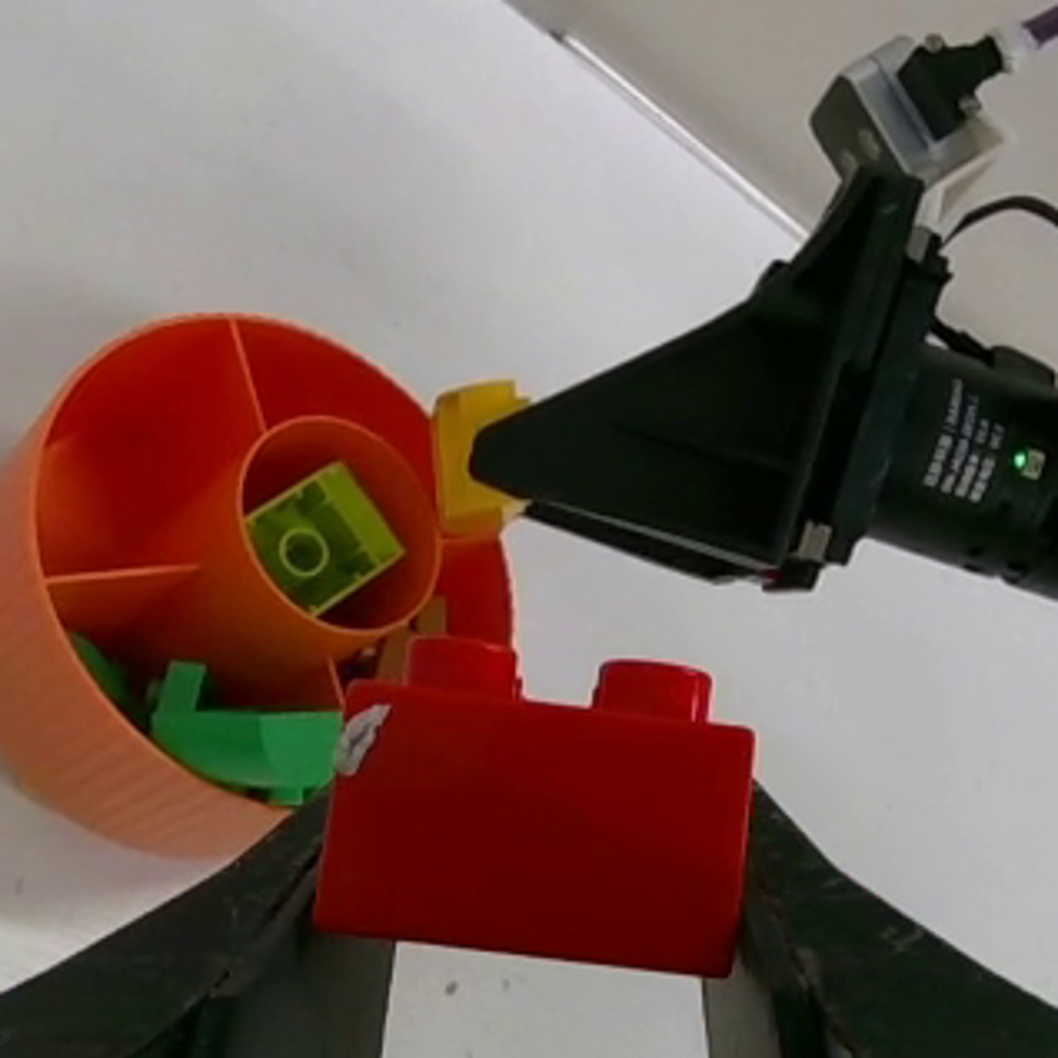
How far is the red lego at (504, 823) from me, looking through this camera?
Approximately 10.4 centimeters

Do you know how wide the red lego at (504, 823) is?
Approximately 2.0 centimeters

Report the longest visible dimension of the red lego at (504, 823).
Approximately 3.3 centimeters

